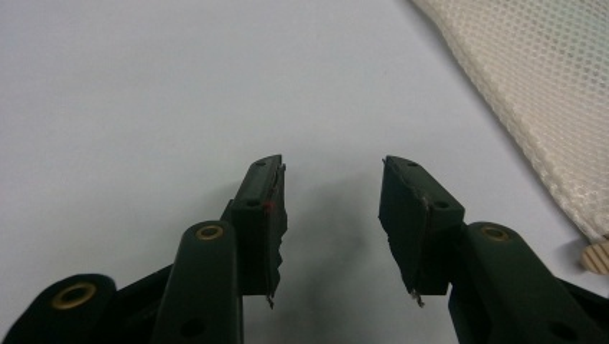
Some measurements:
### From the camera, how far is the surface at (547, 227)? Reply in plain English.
The surface at (547, 227) sits about 12.2 cm away.

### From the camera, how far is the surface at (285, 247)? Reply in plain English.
The surface at (285, 247) sits about 11.6 cm away.

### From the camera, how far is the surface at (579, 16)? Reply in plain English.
The surface at (579, 16) sits about 16.3 cm away.

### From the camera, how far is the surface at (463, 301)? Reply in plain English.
The surface at (463, 301) sits about 6.9 cm away.

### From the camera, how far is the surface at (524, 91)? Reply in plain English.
The surface at (524, 91) sits about 14.8 cm away.

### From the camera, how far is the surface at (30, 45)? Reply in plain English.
The surface at (30, 45) sits about 16.1 cm away.

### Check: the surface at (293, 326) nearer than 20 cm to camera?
Yes.

